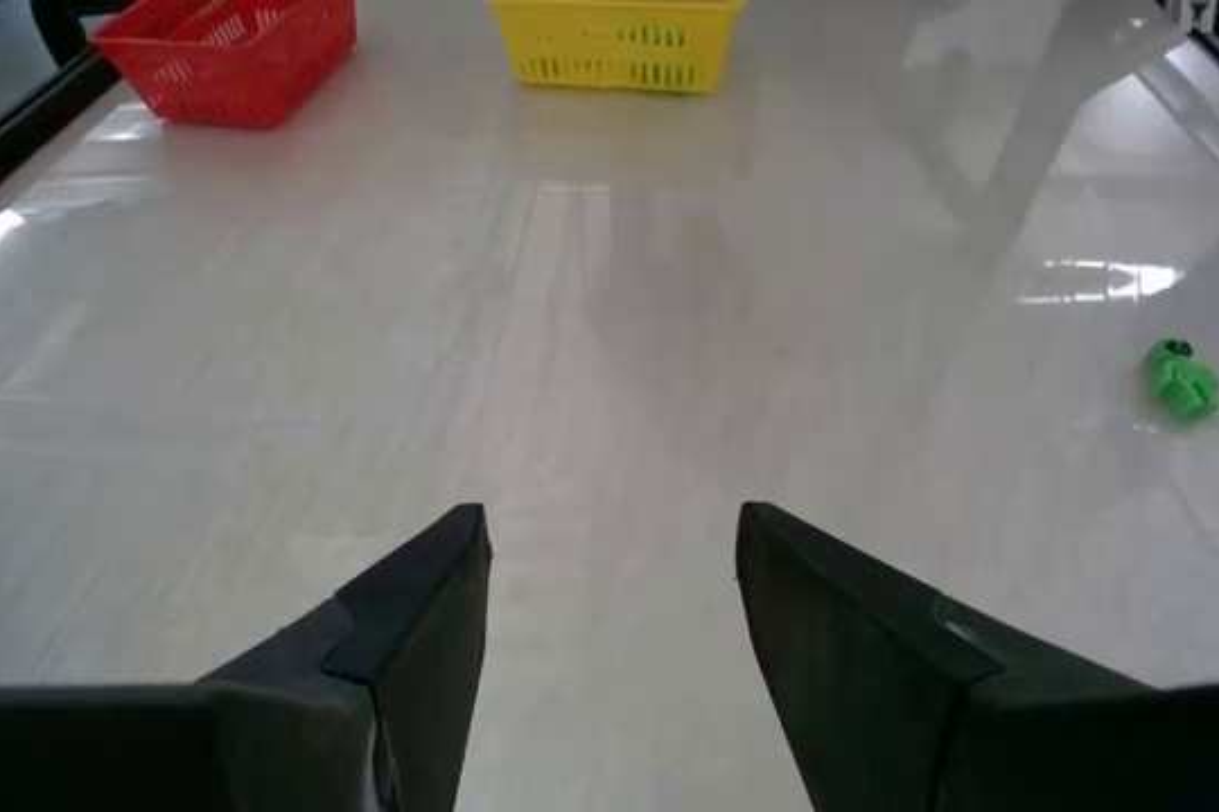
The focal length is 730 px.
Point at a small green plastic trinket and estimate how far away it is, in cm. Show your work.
Location: (1181, 382)
Endpoints: (1152, 350), (1210, 413)
Size in pixels = √((1210 − 1152)² + (413 − 350)²) = 86 px
True size ≈ 2.9 cm
Distance from the camera = focal length × true size / size in pixels = 730 × 2.9 / 86 = 24.6 cm
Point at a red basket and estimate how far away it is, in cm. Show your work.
Location: (224, 59)
Endpoints: (113, 63), (337, 63)
Size in pixels = 337 − 113 = 224 px
True size ≈ 13.6 cm
Distance from the camera = focal length × true size / size in pixels = 730 × 13.6 / 224 = 44.3 cm
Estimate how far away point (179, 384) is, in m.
0.302
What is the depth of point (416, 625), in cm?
7.0
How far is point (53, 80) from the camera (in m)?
0.491
